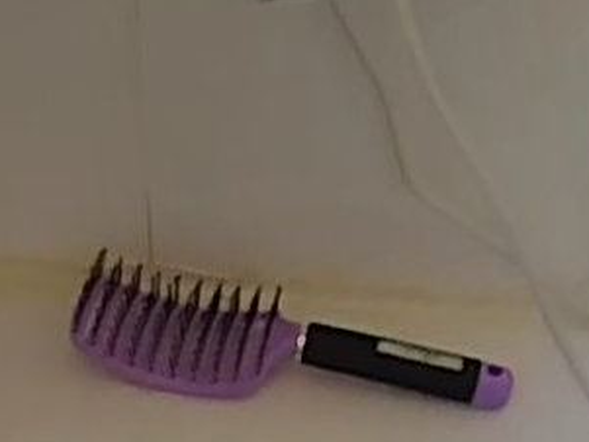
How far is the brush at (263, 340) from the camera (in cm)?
67.1
